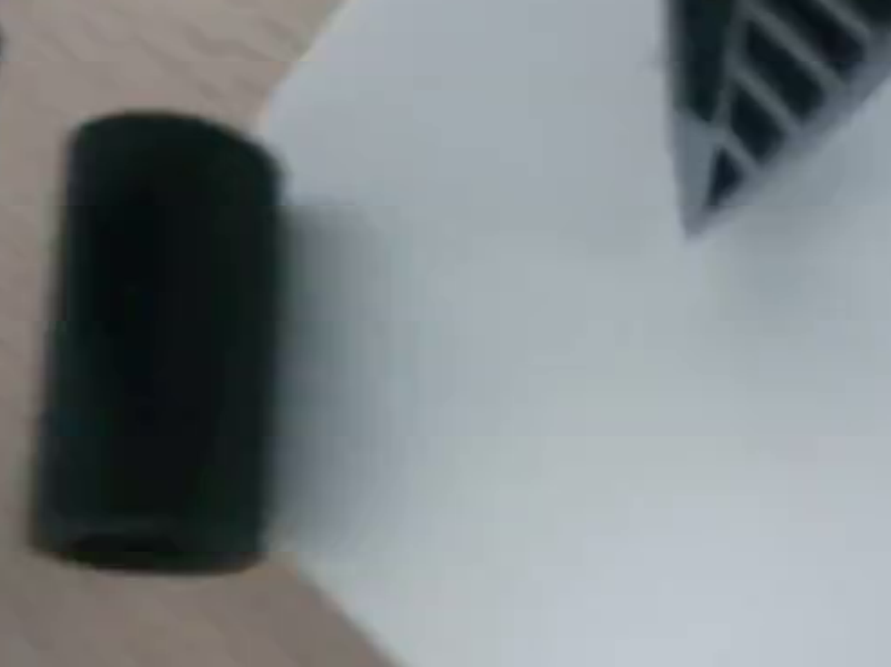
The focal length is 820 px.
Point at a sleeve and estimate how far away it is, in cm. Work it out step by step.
Pixel: (157, 341)
Edges: (144, 573), (176, 114)
Span in pixels = √((176 − 144)² + (573 − 114)²) = 460 px
Actual span ≈ 6.2 cm
Depth = focal length × actual span ÷ span in pixels = 820 × 6.2 ÷ 460 = 11.1 cm
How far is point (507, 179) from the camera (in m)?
0.119
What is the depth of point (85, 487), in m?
0.101
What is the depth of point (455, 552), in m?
0.119
